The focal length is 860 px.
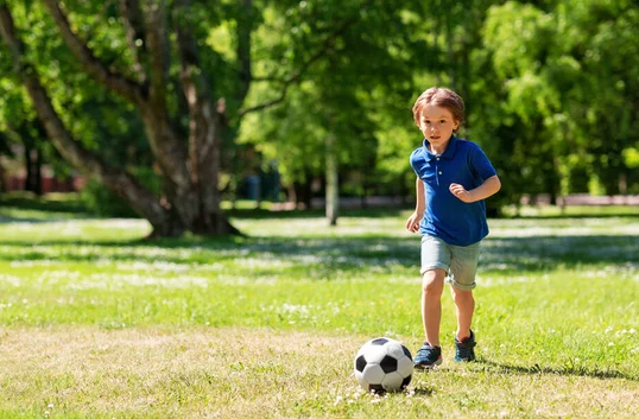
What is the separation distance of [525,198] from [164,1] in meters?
51.2

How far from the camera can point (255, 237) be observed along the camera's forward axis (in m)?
25.2

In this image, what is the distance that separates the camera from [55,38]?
2407cm

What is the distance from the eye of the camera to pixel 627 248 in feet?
65.2

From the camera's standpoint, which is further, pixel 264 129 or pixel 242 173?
pixel 242 173

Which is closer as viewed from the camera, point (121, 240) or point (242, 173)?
point (121, 240)

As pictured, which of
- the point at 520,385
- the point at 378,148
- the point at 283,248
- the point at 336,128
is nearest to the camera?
the point at 520,385

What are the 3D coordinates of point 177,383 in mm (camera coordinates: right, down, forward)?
(-1051, 1292, 6411)

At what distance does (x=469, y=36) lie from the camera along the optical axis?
128 feet

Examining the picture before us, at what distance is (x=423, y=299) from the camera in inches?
280

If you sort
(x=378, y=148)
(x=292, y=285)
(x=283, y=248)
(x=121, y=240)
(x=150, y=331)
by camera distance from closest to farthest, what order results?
(x=150, y=331) < (x=292, y=285) < (x=283, y=248) < (x=121, y=240) < (x=378, y=148)

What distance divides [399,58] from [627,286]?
15.8 m

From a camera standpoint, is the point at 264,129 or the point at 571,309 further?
the point at 264,129

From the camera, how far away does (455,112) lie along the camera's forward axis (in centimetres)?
704

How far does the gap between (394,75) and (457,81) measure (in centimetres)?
306

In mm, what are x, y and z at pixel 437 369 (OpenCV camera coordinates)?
(944, 1280, 6895)

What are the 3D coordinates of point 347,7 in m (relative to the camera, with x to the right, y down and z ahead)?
(0.74, -5.32, 22.67)

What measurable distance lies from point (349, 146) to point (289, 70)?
9.68 meters

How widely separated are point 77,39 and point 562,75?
1784cm

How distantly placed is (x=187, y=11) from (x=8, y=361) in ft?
48.5

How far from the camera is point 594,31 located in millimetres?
33894

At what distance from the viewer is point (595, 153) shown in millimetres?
48963

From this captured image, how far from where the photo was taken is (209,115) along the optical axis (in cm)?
2440
